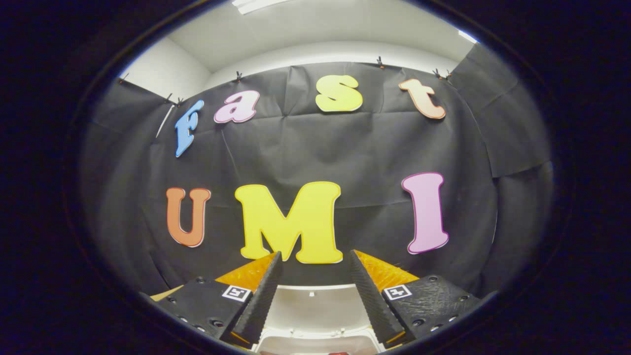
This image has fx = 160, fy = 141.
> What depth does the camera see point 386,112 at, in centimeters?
51.5 cm.
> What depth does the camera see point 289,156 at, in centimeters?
51.5 cm.
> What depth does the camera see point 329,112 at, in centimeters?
54.2 cm.
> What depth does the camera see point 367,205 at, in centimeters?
46.2 cm.
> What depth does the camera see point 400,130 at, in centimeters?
49.2 cm.
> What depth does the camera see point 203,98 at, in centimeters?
59.2 cm.
